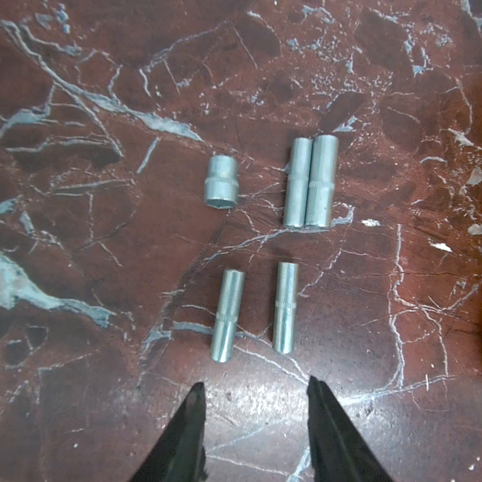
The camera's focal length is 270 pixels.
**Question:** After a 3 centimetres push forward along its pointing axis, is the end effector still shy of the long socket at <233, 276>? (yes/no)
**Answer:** yes

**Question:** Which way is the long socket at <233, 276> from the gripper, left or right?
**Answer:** left

